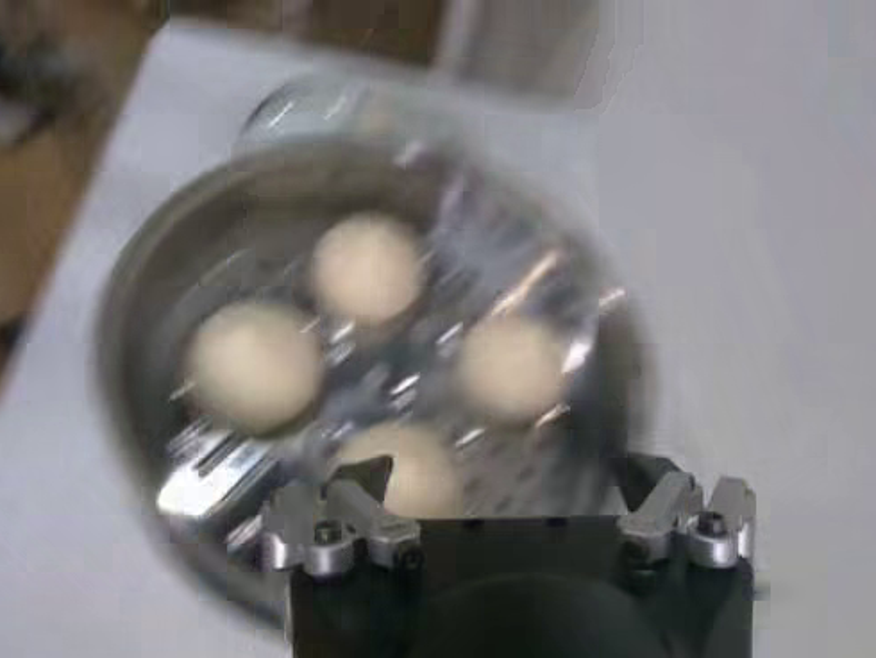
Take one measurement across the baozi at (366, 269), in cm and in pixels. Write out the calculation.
Actual size ≈ 7.0 cm
Edges: (317, 294), (416, 244)
Size in the image = √((416 − 317)² + (294 − 244)²) = 111 px
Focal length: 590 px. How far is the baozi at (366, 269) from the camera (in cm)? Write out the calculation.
Distance from the camera = focal length × actual size / size in the image = 590 × 7.0 / 111 = 37.2 cm
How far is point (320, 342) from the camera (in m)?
0.351
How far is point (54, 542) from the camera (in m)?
0.368
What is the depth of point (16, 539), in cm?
36.4
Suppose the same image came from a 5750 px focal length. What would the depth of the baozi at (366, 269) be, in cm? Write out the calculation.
Distance from the camera = focal length × actual size / size in the image = 5750 × 7.0 / 111 = 362.6 cm
